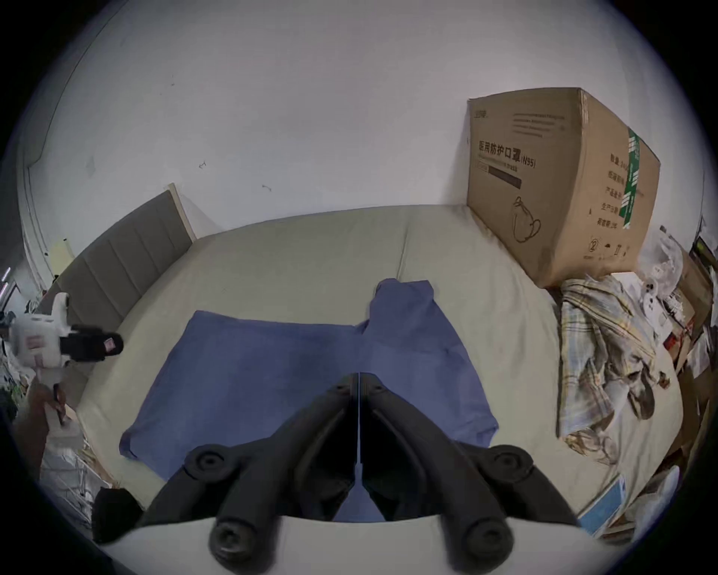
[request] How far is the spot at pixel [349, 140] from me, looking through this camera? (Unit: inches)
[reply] 29.0
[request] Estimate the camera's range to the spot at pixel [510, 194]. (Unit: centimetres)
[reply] 50.9
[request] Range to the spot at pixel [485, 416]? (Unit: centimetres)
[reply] 23.6
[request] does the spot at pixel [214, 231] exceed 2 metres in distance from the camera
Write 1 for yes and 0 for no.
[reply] 0
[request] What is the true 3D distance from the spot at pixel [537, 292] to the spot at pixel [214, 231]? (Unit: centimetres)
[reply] 145.1
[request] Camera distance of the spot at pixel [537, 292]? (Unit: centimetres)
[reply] 40.5
